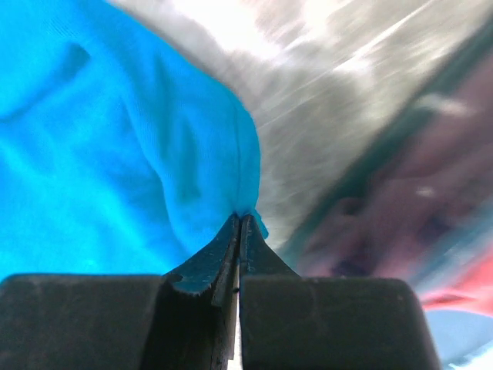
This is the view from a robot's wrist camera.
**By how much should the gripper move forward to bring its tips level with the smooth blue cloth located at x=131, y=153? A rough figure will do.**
14 millimetres.

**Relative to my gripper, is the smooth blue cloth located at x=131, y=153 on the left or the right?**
Left, judging by the image.

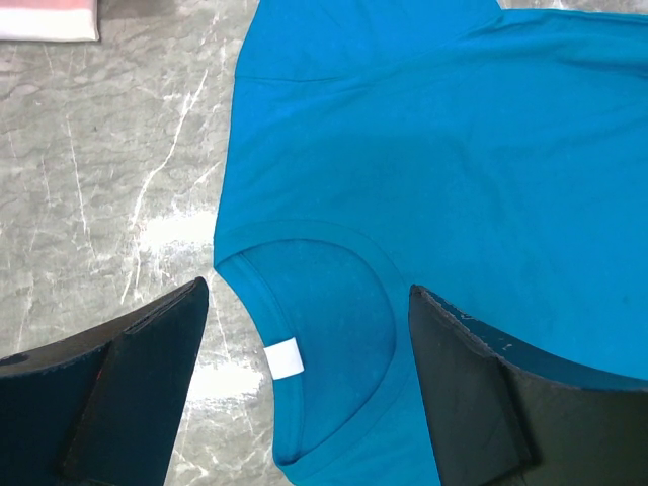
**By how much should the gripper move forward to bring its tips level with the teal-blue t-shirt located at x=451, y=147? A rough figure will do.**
177 millimetres.

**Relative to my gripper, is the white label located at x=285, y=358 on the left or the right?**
Left, judging by the image.

